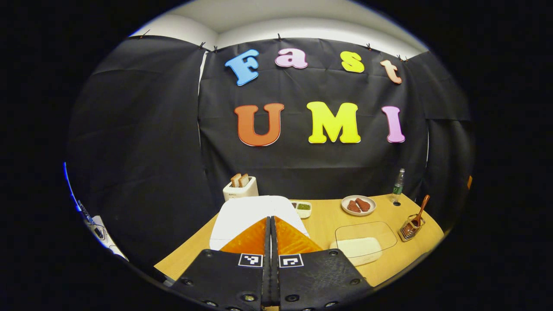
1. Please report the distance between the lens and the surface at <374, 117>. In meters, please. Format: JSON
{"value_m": 0.671}
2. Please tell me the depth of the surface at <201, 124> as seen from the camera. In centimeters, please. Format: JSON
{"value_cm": 82.6}
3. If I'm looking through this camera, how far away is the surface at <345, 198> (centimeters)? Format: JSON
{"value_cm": 65.7}
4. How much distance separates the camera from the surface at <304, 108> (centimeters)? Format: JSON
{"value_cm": 75.4}
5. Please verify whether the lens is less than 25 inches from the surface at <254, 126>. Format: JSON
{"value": false}
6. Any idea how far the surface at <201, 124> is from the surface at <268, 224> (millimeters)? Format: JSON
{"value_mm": 933}
